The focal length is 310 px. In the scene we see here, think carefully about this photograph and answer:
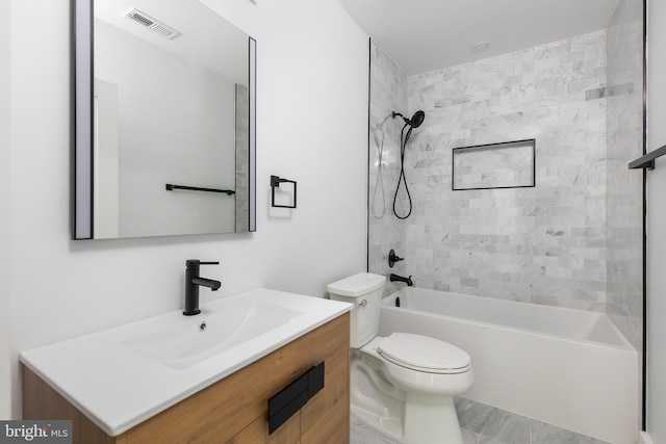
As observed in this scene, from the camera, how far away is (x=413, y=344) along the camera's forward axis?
1.74m

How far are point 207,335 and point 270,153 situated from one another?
0.83m

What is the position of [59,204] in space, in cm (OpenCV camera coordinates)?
(-73, -5, 84)

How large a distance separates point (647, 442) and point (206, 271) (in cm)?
210

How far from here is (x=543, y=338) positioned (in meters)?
1.76

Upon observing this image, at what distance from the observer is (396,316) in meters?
2.21

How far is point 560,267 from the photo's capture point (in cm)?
233

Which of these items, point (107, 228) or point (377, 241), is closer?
point (107, 228)

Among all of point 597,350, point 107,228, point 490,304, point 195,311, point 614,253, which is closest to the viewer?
point 107,228

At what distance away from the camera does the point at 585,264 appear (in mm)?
2246

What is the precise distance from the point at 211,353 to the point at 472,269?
7.37ft

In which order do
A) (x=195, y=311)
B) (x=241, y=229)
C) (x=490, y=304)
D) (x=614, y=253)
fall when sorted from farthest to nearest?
(x=490, y=304) > (x=614, y=253) > (x=241, y=229) > (x=195, y=311)

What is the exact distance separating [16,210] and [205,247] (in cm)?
55

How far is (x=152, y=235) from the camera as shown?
1.03 m

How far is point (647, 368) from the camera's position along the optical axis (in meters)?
1.48

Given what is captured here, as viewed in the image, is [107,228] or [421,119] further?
[421,119]

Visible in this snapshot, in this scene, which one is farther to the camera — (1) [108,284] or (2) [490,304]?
(2) [490,304]

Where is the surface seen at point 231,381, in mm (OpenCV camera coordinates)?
(-233, 365, 721)

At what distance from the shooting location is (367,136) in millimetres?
2334

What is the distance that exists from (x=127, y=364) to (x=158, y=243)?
455 mm

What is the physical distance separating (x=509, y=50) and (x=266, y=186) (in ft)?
7.56

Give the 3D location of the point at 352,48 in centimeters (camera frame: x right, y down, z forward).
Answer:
(13, -118, 214)

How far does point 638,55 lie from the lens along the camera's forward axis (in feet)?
5.20
